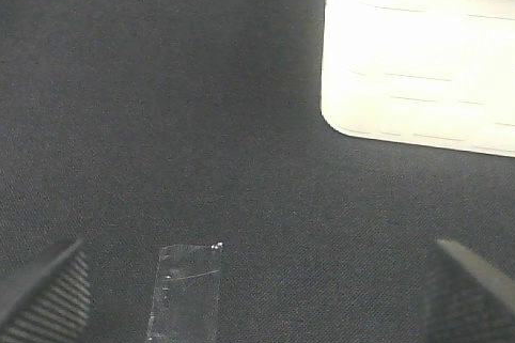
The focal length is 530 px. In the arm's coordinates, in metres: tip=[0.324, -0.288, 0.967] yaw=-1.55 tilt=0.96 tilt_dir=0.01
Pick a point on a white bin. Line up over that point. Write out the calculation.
White bin: at (448, 41)
Spot straight below the gripper: below the image
Offset right in the image ≈ 0.128 m
Offset up in the image ≈ 0.201 m
Image right, in the arm's axes = (cos(yaw), sin(yaw)) = (cos(-1.55), sin(-1.55)) = (0.021, -1.000)
Image up, in the arm's axes = (-sin(yaw), cos(yaw)) = (1.000, 0.021)
Move = offset right × image right + offset up × image up = 0.128 × (0.021, -1.000) + 0.201 × (1.000, 0.021) = (0.204, -0.124) m
Target = tip + move = (0.324, -0.288) + (0.204, -0.124) = (0.528, -0.412) m
Length of the move = √(0.204² + (-0.124)²) = 0.239 m
Already lined up (within 0.02 m)? 0.239 ≥ 0.02, so no
